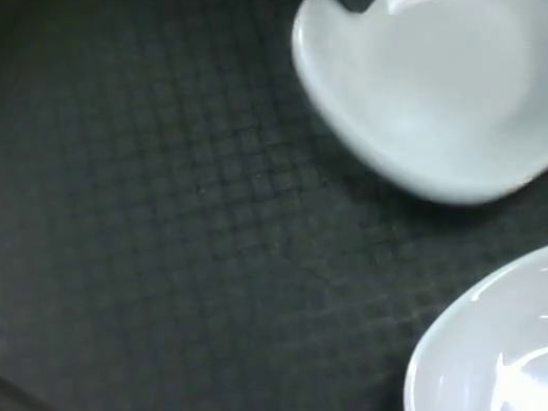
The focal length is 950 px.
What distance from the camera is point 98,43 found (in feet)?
1.343

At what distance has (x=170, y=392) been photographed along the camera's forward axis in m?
0.356

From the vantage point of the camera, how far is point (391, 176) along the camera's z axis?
35.8cm

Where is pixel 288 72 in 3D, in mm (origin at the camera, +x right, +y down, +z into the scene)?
(6, -56, 400)

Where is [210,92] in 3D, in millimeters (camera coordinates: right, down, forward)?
(-26, -47, 399)

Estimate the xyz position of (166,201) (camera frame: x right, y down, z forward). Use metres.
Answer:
(-0.043, -0.002, 0.382)

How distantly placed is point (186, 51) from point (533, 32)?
0.145 meters

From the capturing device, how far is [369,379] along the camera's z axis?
35.5 cm

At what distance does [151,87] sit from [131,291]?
0.288ft

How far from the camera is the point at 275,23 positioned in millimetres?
408

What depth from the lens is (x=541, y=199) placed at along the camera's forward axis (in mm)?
377

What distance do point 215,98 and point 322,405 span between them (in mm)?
134

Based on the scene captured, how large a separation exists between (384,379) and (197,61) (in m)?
0.154

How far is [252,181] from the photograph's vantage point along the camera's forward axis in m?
0.384

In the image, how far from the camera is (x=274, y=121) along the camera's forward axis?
393mm

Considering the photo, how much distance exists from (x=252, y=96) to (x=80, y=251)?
9.4 cm

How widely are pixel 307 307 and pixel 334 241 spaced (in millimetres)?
29

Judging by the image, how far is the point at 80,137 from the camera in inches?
15.51
